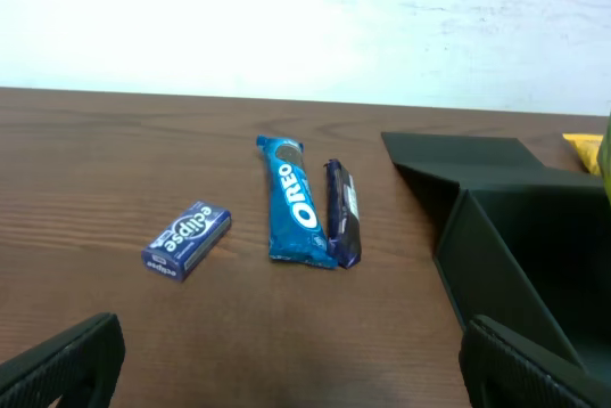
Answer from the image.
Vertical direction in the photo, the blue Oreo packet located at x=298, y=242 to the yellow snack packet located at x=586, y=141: up.
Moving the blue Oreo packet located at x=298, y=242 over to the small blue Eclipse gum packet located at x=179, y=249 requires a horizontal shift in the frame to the left.
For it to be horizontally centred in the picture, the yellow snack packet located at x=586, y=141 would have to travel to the left.
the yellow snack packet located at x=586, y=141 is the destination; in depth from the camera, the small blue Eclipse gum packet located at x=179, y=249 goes farther
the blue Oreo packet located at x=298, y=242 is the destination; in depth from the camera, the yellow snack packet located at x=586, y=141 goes closer
